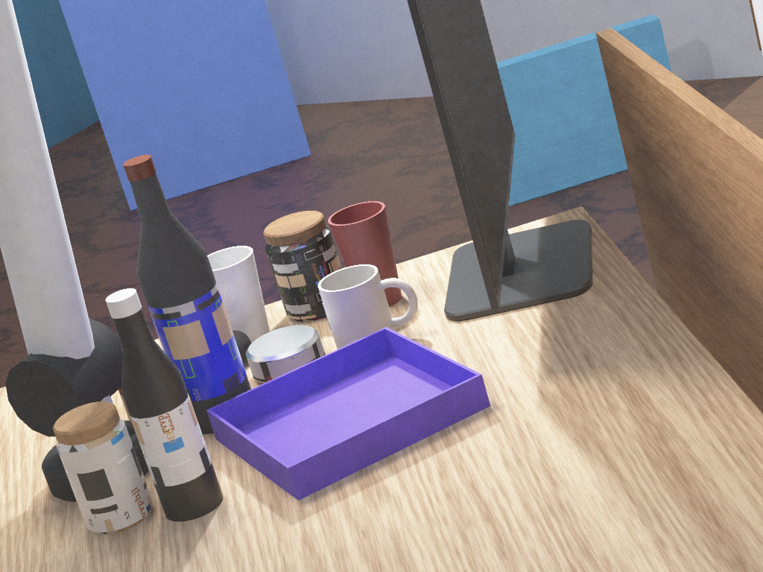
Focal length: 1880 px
The real-world distance between the bottle at pixel column 184, row 299 and the jar at pixel column 301, row 261 is approximately 0.3 metres.
The real-world distance between the mug at pixel column 361, row 303 and point column 209, row 421 is approximately 0.2 metres.
The real-world distance between point column 0, row 262 and point column 296, row 165 is approximately 0.9 metres.
The real-world distance between point column 221, row 494 and point column 566, row 276 is approximately 0.5 metres.
